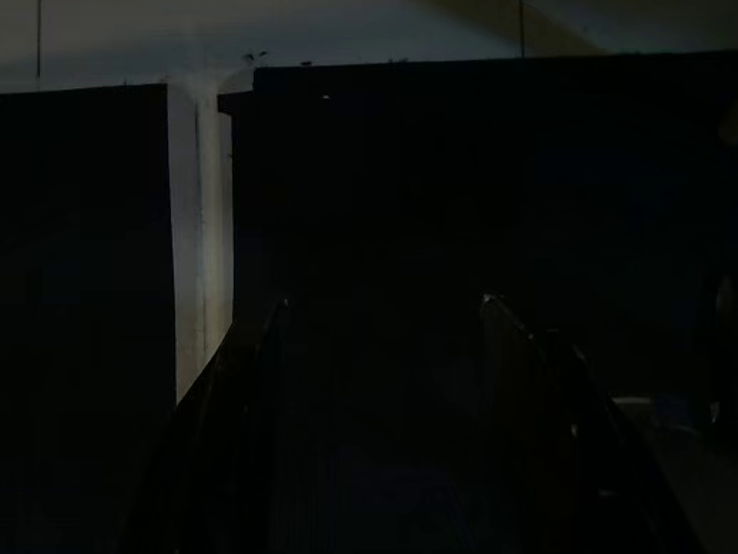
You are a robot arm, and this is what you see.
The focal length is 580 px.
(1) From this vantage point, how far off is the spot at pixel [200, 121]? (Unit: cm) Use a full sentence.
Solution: Seen from the camera, the spot at pixel [200, 121] lies at a depth of 65.2 centimetres.
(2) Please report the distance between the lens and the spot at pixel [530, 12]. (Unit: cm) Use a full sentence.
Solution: Along the camera's viewing axis, the spot at pixel [530, 12] is 65.1 centimetres out.
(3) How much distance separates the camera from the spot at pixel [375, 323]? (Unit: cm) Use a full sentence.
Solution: In this image, the depth of the spot at pixel [375, 323] is roughly 64.1 centimetres.
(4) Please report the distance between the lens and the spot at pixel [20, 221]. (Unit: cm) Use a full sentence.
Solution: The range from the camera to the spot at pixel [20, 221] is 65.3 centimetres.
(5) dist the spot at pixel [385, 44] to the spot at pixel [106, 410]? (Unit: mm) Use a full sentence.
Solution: The distance of the spot at pixel [385, 44] from the spot at pixel [106, 410] is about 518 millimetres.
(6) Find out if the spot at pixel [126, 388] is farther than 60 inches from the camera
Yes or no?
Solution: no
